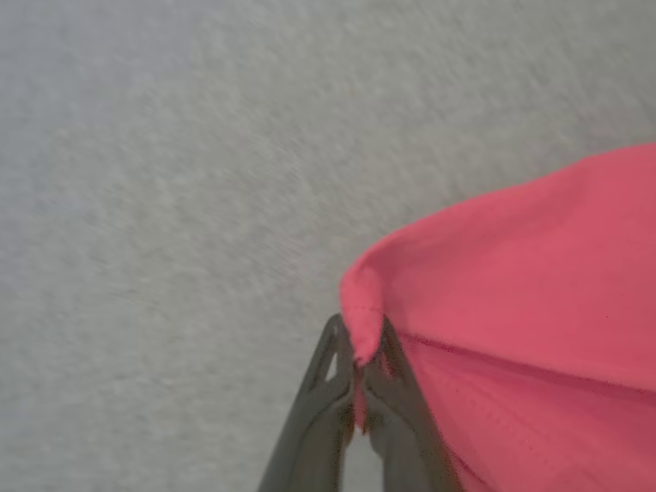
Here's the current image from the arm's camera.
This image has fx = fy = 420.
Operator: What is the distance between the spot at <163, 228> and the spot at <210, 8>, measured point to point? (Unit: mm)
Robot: 80
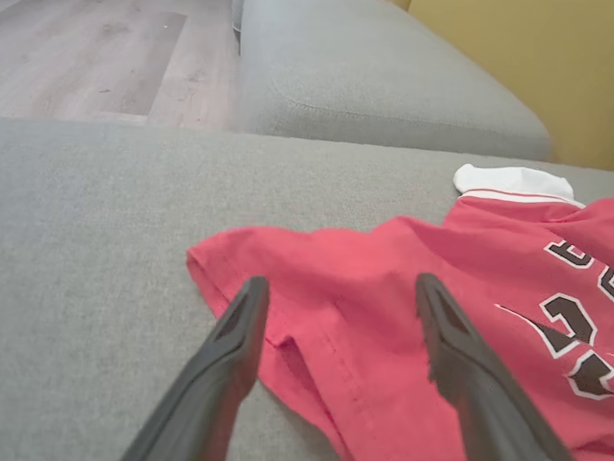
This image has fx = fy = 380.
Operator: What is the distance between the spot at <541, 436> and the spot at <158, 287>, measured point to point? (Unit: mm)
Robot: 198
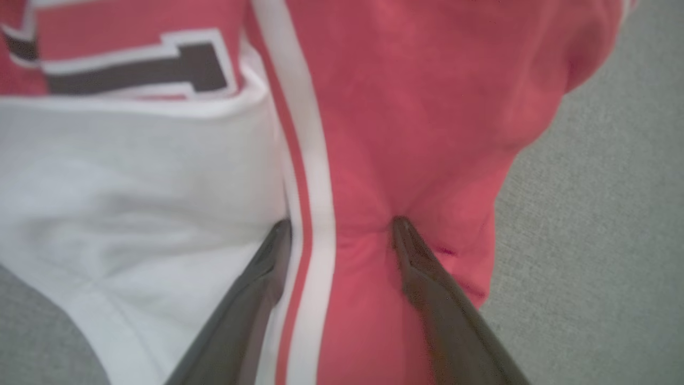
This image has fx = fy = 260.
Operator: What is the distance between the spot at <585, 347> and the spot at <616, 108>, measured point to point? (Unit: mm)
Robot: 121
